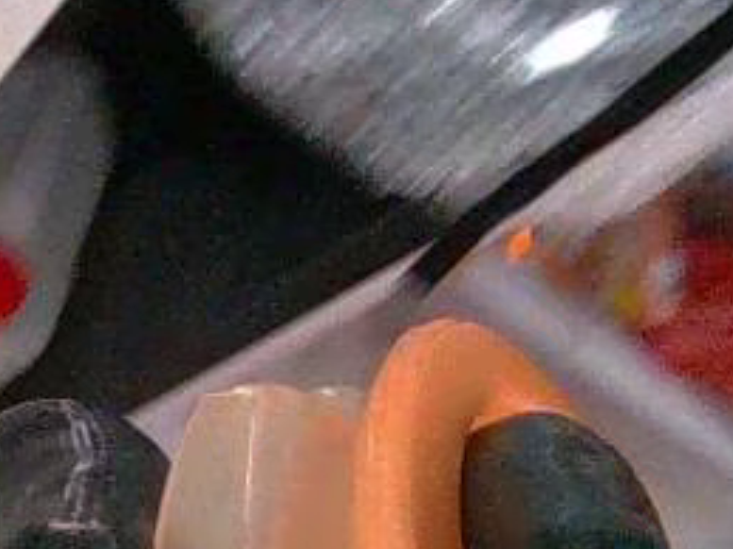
Based on this photo, what's the distance between point <309, 541> and point <318, 253>? Give it in centimeters. Roughly is fine.
Approximately 33 centimeters.

Tell me the distance from the viewpoint to point <318, 253>. Give it in centimeters. Roughly is fine.
Approximately 41 centimeters.

Say the depth of point <374, 284>. Give it in centimeters. Roughly is fine.
Approximately 40 centimeters.

